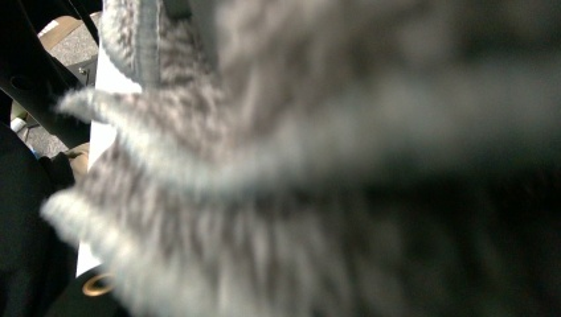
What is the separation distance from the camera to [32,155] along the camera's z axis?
0.249 m

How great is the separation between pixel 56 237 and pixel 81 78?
126.8cm

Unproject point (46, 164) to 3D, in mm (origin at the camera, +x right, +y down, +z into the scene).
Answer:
(-229, 6, 280)

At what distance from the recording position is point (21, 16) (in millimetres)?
315

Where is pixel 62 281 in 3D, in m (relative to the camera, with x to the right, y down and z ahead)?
(-0.150, 0.086, 0.197)

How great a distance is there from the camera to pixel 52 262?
198mm

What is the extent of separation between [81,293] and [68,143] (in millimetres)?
493

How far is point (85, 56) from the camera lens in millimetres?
1319

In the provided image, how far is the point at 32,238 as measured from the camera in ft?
0.639

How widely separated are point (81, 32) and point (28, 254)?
5.352ft

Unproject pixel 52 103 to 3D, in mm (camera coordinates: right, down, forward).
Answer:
(-313, -75, 392)

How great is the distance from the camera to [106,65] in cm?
19.6

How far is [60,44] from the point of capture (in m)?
1.396

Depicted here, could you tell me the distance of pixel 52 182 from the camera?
24.8 centimetres

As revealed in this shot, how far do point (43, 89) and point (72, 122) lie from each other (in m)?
0.066

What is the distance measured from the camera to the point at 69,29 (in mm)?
1408

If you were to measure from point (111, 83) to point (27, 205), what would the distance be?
0.368 feet
